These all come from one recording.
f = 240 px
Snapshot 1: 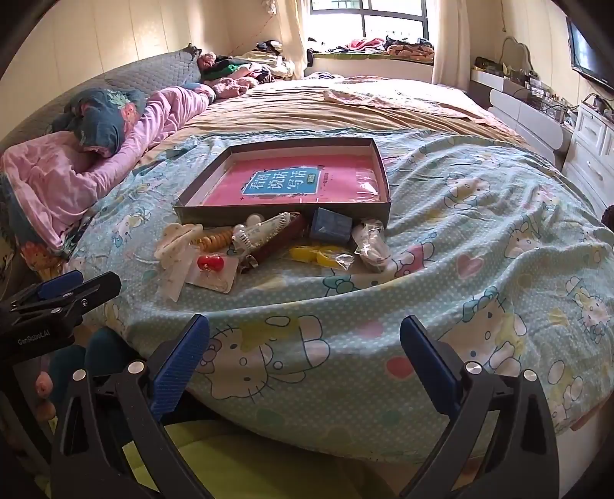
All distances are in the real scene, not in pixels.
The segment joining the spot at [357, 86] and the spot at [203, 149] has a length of 0.948 m.
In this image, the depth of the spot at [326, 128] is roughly 0.567 m.
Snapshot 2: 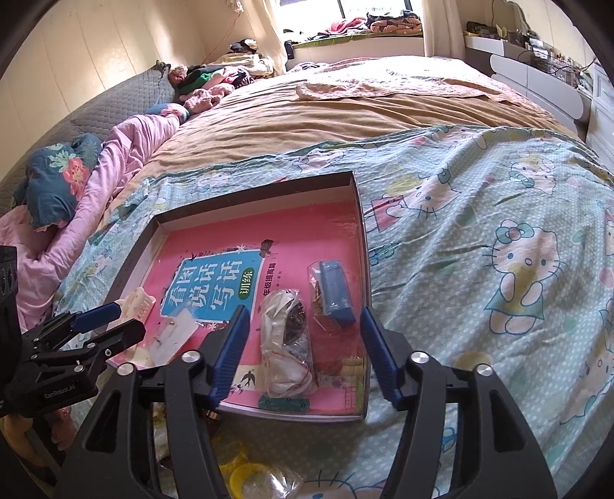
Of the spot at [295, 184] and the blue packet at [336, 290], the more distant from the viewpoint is the spot at [295, 184].
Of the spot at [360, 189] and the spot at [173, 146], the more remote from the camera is the spot at [173, 146].
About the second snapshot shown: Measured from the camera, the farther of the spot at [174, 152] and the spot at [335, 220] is the spot at [174, 152].
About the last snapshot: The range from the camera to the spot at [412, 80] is 0.549 m.
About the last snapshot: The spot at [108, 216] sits 0.556 m from the camera.
